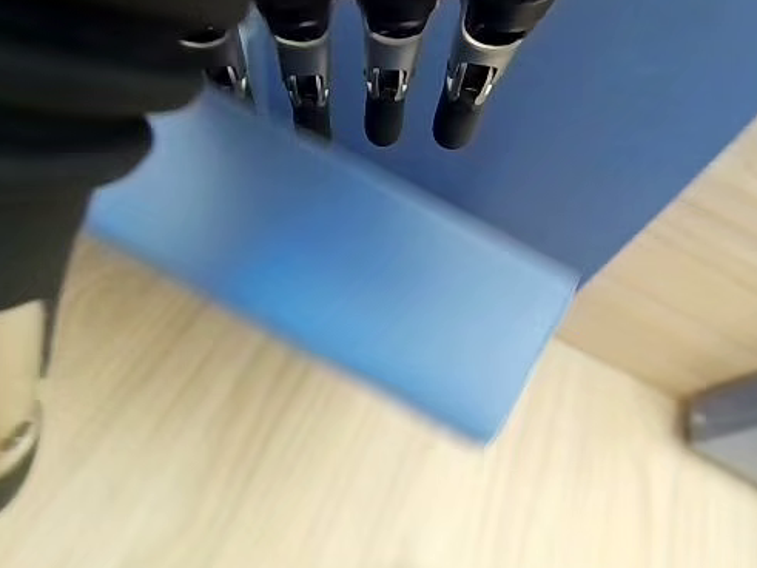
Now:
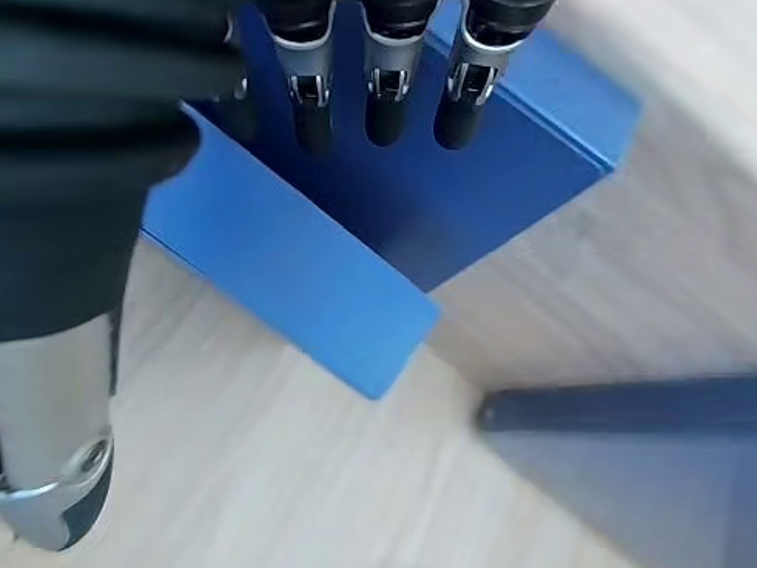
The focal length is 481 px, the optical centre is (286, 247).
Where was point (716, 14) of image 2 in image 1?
out of view
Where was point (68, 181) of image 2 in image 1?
on the gripper
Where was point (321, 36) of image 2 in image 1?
on the gripper
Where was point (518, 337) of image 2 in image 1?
[728, 304]
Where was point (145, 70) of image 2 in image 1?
on the gripper
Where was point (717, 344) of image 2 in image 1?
out of view
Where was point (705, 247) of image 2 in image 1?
out of view
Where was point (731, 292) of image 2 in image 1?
out of view
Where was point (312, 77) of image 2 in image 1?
on the gripper
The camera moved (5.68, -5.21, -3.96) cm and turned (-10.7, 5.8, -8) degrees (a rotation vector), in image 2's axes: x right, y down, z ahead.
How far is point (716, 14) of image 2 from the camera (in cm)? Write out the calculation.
Same point in image 1: out of view, so can't triangulate
Estimated depth ≈ 15.7 cm
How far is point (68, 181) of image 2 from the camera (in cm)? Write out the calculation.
Same point in image 1: it moves with the camera, so can't triangulate
Estimated depth ≈ 4.9 cm
